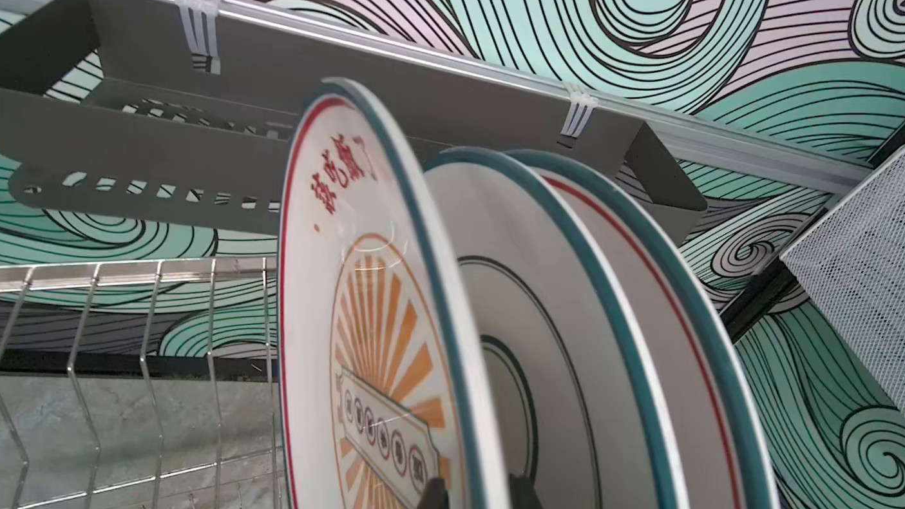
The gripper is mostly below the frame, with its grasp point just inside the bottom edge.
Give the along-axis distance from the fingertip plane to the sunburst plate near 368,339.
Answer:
The forward offset of the sunburst plate near 368,339 from the gripper's fingertips along the gripper's pointing direction is 5.3cm.
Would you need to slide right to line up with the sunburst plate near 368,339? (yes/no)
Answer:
No
